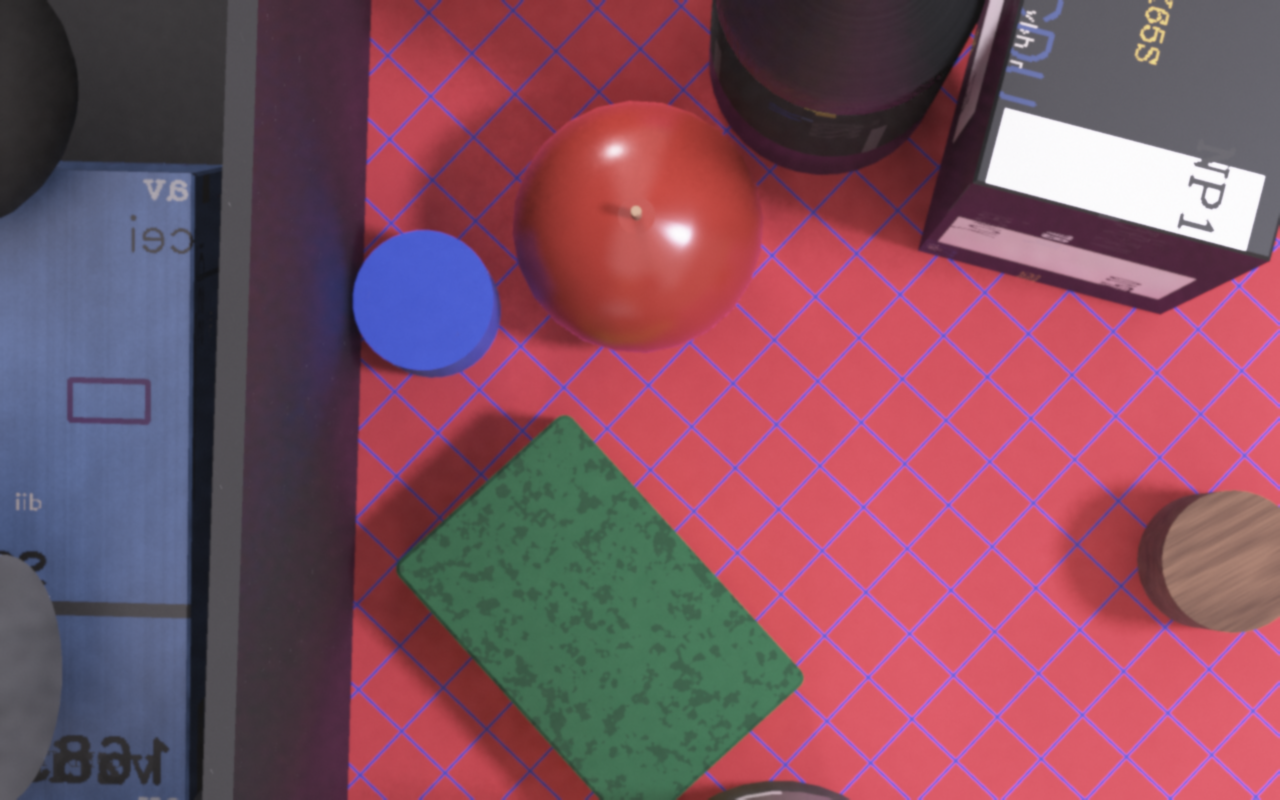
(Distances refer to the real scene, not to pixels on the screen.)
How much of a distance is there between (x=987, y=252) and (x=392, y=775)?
20.3cm

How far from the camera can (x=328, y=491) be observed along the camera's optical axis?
768mm

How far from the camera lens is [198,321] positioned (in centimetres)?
76.5

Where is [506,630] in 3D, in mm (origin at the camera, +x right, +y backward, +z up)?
(-33, -802, -57)

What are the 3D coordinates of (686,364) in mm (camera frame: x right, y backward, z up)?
(12, -836, 9)

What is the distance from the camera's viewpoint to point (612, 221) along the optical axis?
78.1 centimetres

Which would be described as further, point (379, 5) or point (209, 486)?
point (379, 5)

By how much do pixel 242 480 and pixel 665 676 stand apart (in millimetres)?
209

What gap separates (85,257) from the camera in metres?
0.76

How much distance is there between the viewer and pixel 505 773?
832 millimetres

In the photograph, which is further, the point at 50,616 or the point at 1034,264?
the point at 1034,264

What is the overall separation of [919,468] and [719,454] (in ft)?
0.17

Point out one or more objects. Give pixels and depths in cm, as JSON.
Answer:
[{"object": "cylinder", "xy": [427, 304], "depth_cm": 80.2}]

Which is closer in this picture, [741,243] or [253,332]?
[253,332]

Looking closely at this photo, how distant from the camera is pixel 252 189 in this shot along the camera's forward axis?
619mm

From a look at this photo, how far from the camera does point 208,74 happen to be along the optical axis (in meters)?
0.84

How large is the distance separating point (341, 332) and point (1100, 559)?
205 millimetres

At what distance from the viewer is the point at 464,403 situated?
0.84 m
